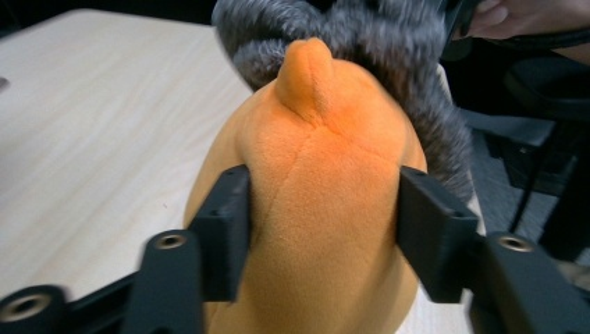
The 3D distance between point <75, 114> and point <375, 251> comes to 335 mm.
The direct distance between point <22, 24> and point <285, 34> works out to 1600 mm.
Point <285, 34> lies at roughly 123 mm from the camera.
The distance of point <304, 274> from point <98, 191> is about 220 mm.
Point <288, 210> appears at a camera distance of 84 mm.
